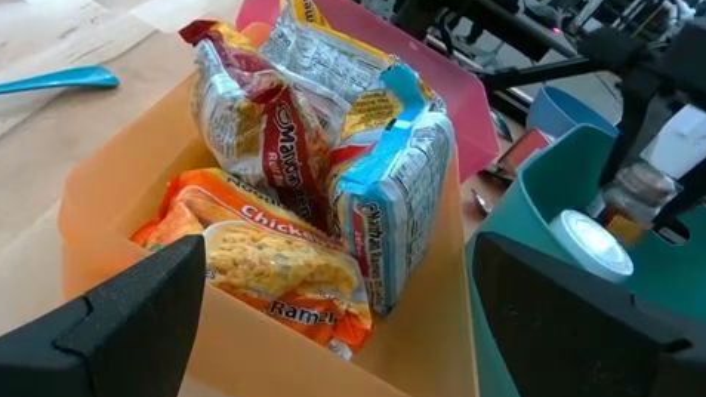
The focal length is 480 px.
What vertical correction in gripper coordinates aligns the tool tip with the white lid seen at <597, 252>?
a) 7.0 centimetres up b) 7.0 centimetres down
b)
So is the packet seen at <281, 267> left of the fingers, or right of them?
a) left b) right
a)
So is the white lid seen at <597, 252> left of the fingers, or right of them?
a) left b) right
b)
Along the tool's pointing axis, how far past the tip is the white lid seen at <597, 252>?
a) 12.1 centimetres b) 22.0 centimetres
a)
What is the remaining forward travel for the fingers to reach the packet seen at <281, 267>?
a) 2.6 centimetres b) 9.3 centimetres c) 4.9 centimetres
b)
